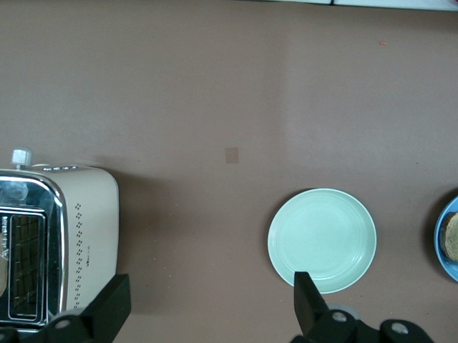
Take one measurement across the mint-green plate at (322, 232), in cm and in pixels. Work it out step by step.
Physical size: about 19.9 cm
Edges: (270, 225), (374, 253)
Apparent size = sqrt((374 - 270)^2 + (253 - 225)^2) = 108 px
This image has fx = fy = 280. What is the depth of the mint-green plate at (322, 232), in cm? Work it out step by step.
Distance from the camera = focal length * physical size / apparent size = 280 * 19.9 / 108 = 51.6 cm
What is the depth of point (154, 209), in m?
0.532
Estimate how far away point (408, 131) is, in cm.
51.0
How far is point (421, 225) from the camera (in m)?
0.523
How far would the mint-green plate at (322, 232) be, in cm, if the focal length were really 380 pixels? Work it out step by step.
Distance from the camera = focal length * physical size / apparent size = 380 * 19.9 / 108 = 70.0 cm
